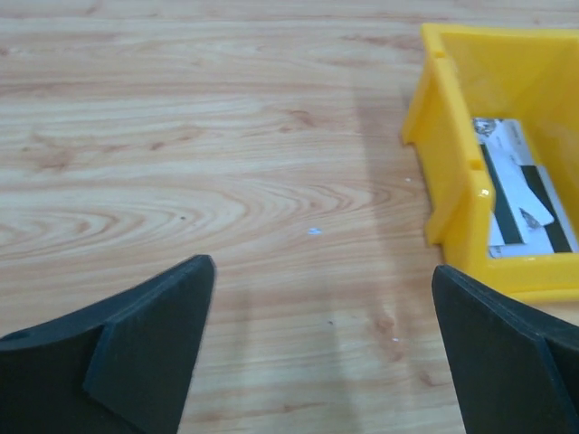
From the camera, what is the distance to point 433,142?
25.7 centimetres

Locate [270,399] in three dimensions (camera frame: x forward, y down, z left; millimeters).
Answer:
(201, 94, 9)

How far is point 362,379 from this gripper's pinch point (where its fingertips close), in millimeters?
92

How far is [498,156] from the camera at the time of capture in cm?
27.5

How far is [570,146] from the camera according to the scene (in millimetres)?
252

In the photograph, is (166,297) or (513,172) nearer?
(166,297)

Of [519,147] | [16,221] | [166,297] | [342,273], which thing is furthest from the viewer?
[519,147]

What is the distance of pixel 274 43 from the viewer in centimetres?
36.9

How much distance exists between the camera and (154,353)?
112 millimetres

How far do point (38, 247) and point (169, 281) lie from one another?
0.563 ft

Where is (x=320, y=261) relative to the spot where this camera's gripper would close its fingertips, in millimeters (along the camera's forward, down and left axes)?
(96, 8, -8)

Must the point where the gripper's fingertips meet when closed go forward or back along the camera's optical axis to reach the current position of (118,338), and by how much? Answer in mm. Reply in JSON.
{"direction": "back", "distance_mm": 56}

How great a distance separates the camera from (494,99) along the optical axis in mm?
295

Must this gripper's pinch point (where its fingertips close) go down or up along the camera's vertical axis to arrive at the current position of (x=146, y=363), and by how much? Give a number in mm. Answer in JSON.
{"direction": "down", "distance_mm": 19}

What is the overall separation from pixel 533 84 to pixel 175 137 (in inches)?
10.80

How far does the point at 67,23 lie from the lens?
1.249ft

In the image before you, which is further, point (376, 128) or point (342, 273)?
point (376, 128)

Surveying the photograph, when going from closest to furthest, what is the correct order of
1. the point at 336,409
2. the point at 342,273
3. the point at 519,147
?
the point at 336,409 → the point at 342,273 → the point at 519,147

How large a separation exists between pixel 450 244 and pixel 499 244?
4.1 centimetres

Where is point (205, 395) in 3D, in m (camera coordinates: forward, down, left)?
(0.203, 0.092, 0.043)

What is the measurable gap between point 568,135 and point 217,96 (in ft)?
0.872

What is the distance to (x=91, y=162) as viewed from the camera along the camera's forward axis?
0.948 feet

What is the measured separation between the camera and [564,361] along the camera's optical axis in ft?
0.222

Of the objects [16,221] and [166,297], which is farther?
[16,221]

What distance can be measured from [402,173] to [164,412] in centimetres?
22.3

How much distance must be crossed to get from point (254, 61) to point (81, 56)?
0.490ft

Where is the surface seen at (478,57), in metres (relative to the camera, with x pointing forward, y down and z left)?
(0.263, -0.112, -0.132)
